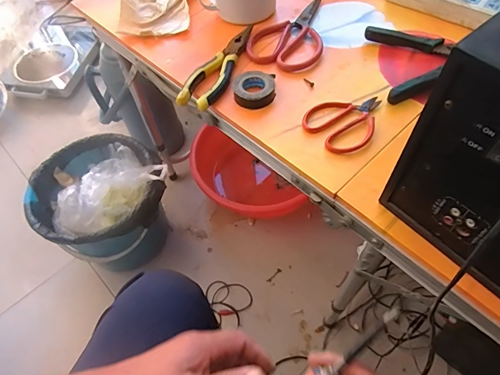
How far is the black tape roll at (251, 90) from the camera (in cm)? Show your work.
Edges: (232, 89), (275, 89)
Actual size parallel to the image plane ≈ 5.6 cm
Size in pixels = 275 - 232 = 43 px
Focal length ≈ 360 px
Distance = focal length * actual size / size in pixels = 360 * 5.6 / 43 = 46.9 cm
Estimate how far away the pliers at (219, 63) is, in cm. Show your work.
Edges: (253, 25), (180, 105)
Actual size parallel to the image plane ≈ 15.3 cm
Size in pixels = sqrt((253 - 180)^2 + (105 - 25)^2) = 108 px
Distance = focal length * actual size / size in pixels = 360 * 15.3 / 108 = 51.0 cm
